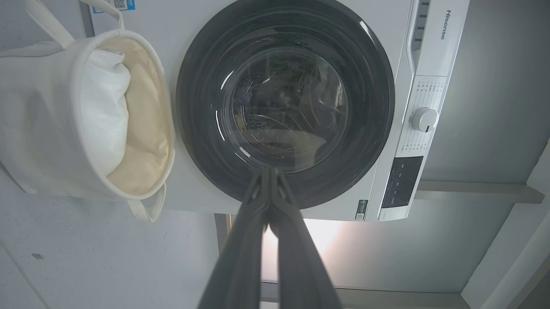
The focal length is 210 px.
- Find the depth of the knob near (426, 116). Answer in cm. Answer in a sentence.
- In this image, the depth of the knob near (426, 116) is roughly 44.2 cm.
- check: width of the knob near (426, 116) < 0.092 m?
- yes
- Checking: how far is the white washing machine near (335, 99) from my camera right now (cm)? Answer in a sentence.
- The distance from the camera to the white washing machine near (335, 99) is 47.3 cm.
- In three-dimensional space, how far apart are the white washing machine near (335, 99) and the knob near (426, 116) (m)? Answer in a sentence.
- The actual distance between the white washing machine near (335, 99) and the knob near (426, 116) is close to 0.195 m.
